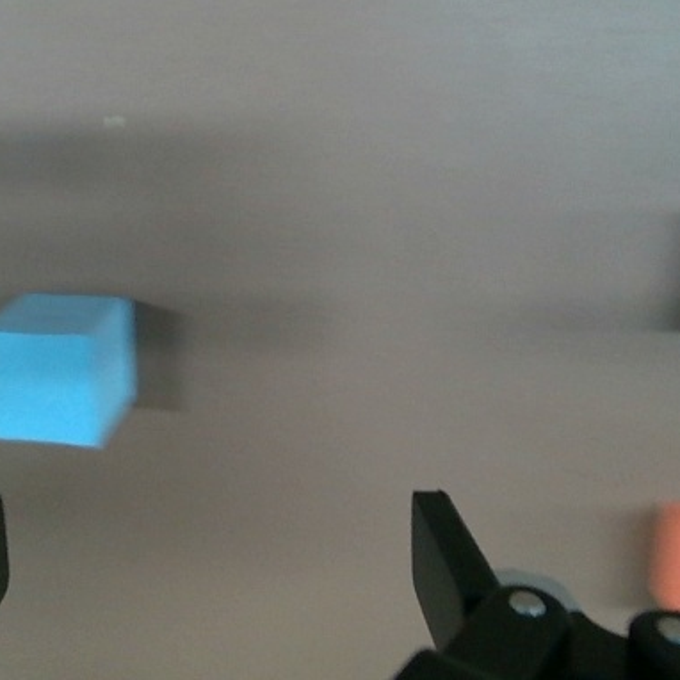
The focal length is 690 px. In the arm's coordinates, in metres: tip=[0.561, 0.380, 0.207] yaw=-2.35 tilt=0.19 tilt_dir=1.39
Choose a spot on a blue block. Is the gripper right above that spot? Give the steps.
Blue block: at (56, 355)
Going straight down, the gripper lands at: (293, 277)
Gap right in the picture ≈ -0.104 m
Gap up in the picture ≈ -0.021 m
Picture right, in the arm's axes = (cos(yaw), sin(yaw)) = (cos(-2.35), sin(-2.35)) = (-0.703, -0.711)
Picture up, in the arm's axes = (-sin(yaw), cos(yaw)) = (0.711, -0.703)
Move = gap right * picture right + gap up * picture up = -0.104 * (-0.703, -0.711) + (-0.021) * (0.711, -0.703) = (0.058, 0.089) m
Goal = tip + move = (0.561, 0.380) + (0.058, 0.089) = (0.619, 0.469) m
Length of the move = sqrt(0.058^2 + 0.089^2) = 0.106 m
Lined up (within 0.02 m)? 0.106 >= 0.02, so no
